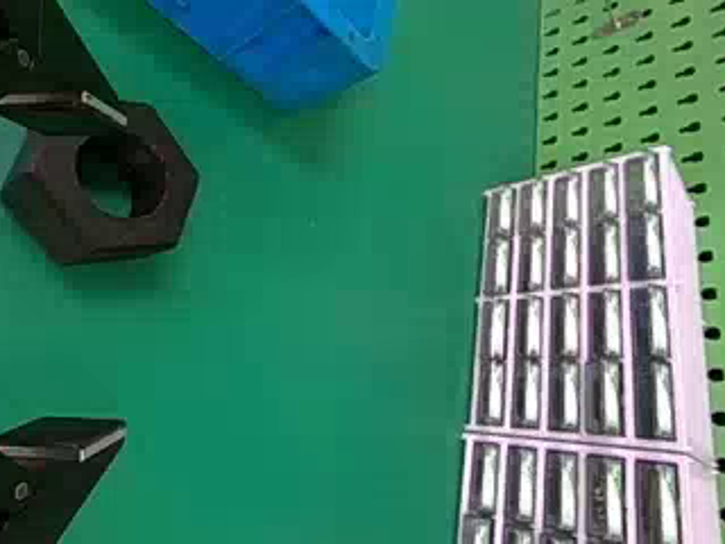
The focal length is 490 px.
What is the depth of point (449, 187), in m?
0.622
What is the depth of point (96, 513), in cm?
28.2
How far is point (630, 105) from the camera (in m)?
0.755
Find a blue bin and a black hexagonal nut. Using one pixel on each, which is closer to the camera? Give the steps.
Blue bin: pixel (302, 48), depth ≈ 35.3 cm
Black hexagonal nut: pixel (82, 234), depth ≈ 24.6 cm
Compare the depths: 24.6 < 35.3
Answer: black hexagonal nut
